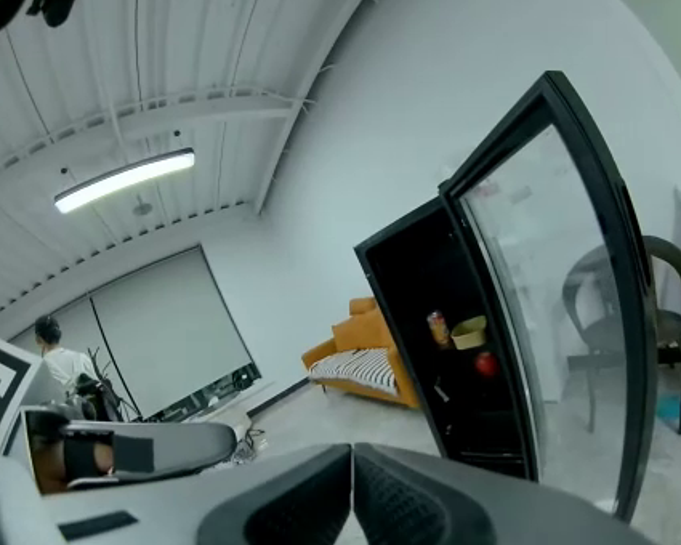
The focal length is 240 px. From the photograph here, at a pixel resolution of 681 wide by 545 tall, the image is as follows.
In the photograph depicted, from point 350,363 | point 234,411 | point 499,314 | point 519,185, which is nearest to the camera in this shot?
point 519,185

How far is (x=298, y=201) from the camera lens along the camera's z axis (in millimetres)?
2729

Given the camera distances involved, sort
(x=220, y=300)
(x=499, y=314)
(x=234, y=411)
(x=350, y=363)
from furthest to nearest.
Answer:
(x=220, y=300) → (x=234, y=411) → (x=350, y=363) → (x=499, y=314)

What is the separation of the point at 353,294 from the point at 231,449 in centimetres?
232.6

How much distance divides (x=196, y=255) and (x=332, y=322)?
213.4cm

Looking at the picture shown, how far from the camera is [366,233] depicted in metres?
2.02

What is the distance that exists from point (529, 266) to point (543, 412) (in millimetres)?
395

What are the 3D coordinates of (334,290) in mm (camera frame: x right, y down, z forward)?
(-72, 204, 2701)

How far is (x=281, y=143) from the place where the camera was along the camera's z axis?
251.0 cm

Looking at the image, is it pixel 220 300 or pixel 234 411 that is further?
pixel 220 300

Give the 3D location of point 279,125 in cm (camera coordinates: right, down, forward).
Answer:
(-64.1, -158.2, 243.2)

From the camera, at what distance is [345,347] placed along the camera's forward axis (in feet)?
8.03

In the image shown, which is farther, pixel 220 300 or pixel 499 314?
pixel 220 300

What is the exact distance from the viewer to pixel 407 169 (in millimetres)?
1510

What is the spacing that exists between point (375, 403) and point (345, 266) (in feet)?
4.32

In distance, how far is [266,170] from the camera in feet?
9.45

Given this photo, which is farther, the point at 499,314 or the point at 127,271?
the point at 127,271

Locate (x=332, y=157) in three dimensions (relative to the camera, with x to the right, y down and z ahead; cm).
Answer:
(-7.3, -101.7, 209.7)

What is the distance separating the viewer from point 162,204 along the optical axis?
260.1 cm

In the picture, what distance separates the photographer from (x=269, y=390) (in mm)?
2841

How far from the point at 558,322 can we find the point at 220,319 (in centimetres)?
338.8

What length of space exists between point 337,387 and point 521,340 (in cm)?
186.3

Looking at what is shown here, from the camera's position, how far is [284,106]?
2.07 metres
